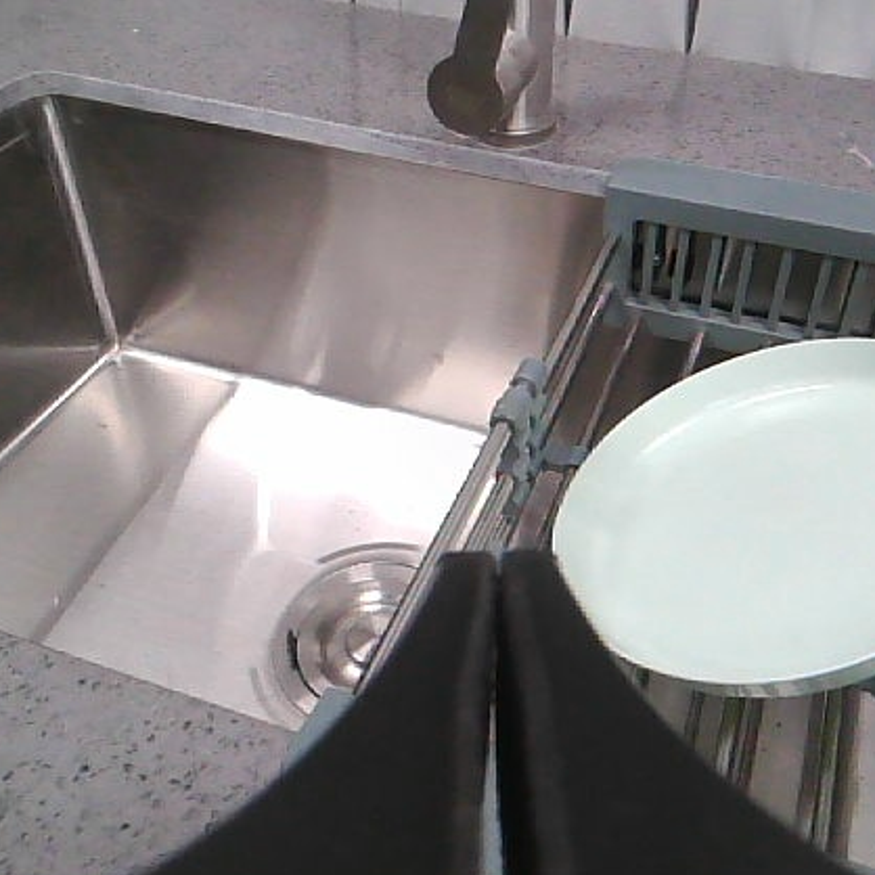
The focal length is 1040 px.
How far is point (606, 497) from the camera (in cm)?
44.5
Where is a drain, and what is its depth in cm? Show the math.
Pixel: (331, 624)
Endpoints: (291, 702), (374, 545)
Span in the image = sqrt((374 - 291)^2 + (702 - 545)^2) = 178 px
Actual span ≈ 10.4 cm
Depth = focal length * actual span / span in the image = 1040 * 10.4 / 178 = 60.8 cm
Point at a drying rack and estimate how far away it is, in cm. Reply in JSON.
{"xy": [719, 264], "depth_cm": 53.7}
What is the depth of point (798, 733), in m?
0.398
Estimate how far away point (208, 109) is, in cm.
61.1
